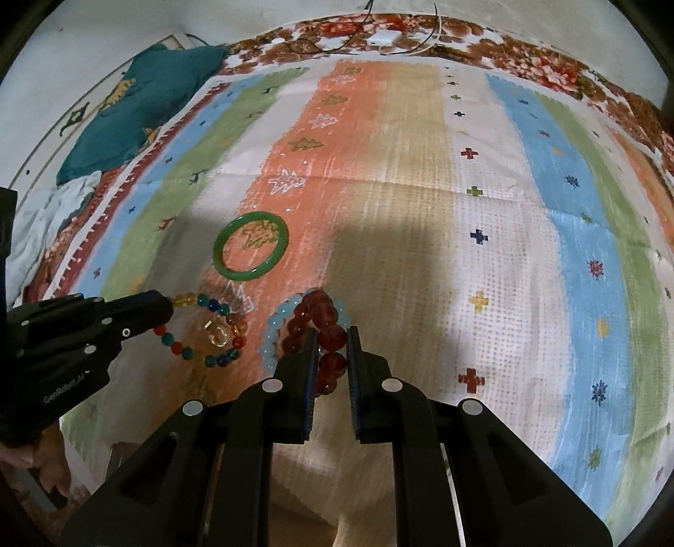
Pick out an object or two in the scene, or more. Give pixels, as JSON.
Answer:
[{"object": "small see-through ring", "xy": [217, 334]}]

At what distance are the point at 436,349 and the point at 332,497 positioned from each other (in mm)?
123

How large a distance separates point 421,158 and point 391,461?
27.3cm

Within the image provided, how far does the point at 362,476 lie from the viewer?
0.13 metres

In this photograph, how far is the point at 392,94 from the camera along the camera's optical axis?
324 millimetres

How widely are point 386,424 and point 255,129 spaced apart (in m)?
0.39

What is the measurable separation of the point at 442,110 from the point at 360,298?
30.1 centimetres

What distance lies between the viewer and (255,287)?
0.670 ft

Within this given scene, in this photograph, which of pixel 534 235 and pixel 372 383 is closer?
pixel 372 383

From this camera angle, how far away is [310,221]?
228mm

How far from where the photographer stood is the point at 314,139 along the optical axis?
29.0cm

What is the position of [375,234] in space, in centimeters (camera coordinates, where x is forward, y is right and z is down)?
(21.1, 3.3, -3.4)

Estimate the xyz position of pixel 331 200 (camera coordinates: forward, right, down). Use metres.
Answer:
(0.236, -0.004, -0.071)

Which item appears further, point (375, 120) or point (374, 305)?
point (375, 120)

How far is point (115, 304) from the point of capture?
0.11 metres

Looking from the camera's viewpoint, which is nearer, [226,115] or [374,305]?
[374,305]

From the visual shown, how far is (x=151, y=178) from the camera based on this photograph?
33.8 centimetres

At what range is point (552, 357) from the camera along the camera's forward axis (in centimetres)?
13.4
